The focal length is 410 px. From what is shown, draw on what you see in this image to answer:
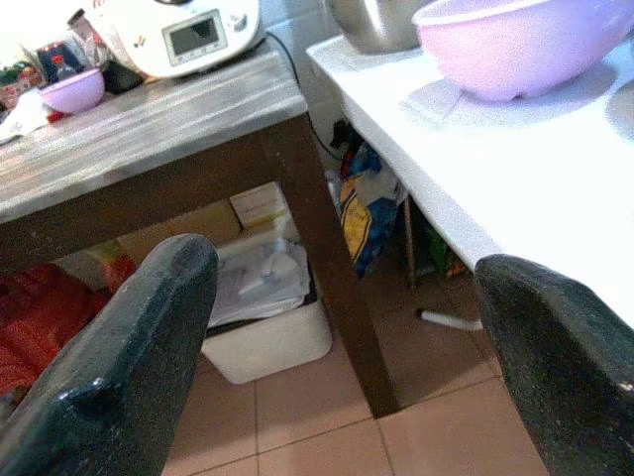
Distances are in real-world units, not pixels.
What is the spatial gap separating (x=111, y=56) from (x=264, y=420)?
0.951 meters

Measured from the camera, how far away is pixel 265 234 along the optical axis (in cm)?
108.2

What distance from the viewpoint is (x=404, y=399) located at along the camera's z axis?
0.917 m

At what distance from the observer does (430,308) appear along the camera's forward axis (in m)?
1.080

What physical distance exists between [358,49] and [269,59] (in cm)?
20.7

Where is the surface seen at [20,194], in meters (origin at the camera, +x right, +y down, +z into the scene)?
(-0.355, -0.051, 0.475)

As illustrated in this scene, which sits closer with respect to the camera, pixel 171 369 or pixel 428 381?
pixel 171 369

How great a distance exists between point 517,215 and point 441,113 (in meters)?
0.141

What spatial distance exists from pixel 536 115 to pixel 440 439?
768mm

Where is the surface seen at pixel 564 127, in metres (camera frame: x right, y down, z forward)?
(0.146, -0.066, 0.239)

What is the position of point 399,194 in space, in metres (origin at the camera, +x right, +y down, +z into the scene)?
(0.177, -0.094, 0.893)

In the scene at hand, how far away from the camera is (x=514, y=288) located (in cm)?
8.2

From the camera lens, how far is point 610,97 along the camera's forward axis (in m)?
0.246

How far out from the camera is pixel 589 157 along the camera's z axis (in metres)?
0.211

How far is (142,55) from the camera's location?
773 millimetres

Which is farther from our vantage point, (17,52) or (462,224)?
(17,52)

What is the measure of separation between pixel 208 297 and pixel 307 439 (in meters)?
0.930

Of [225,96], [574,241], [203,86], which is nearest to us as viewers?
[574,241]

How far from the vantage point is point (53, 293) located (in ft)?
2.778

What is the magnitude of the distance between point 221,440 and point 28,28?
1.090m

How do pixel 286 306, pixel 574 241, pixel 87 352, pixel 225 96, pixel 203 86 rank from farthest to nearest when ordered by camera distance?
pixel 286 306 > pixel 203 86 > pixel 225 96 > pixel 574 241 > pixel 87 352

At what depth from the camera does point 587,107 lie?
0.246 meters
